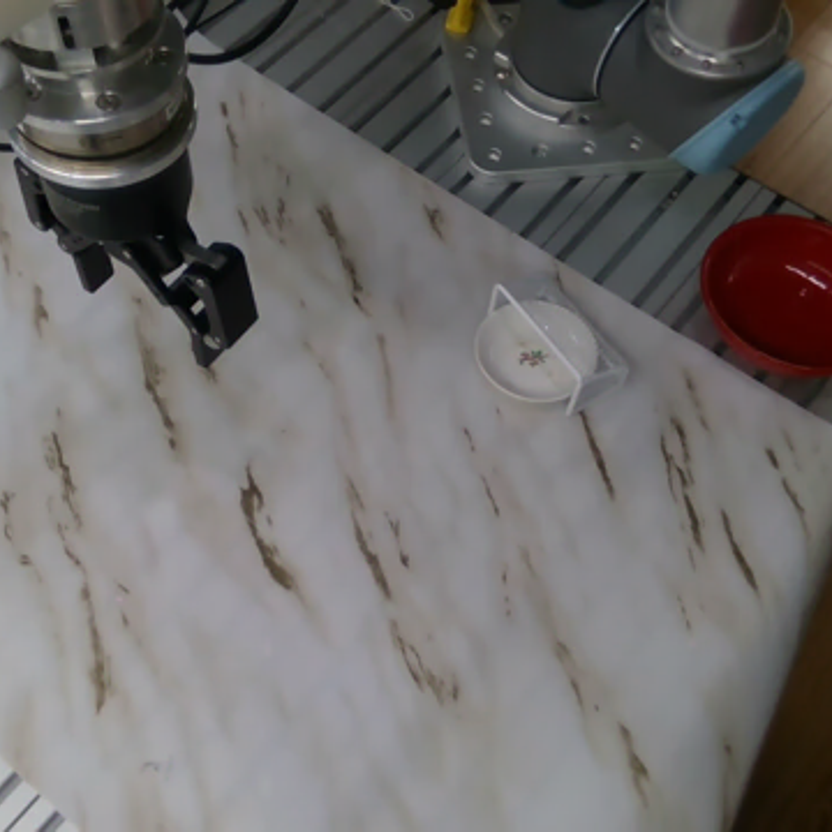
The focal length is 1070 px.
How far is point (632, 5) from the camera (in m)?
0.895
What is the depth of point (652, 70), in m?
0.867
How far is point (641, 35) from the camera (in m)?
0.886
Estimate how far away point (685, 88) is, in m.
0.851
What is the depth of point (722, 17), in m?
0.789
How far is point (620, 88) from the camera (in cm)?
91.2
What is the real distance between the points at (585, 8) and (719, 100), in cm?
14.4
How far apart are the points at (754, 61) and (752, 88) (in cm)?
2.4
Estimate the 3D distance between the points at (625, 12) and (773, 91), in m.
0.142
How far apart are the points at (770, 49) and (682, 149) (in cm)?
10.2
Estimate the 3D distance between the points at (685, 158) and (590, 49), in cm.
12.5
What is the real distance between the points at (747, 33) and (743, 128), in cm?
8.4
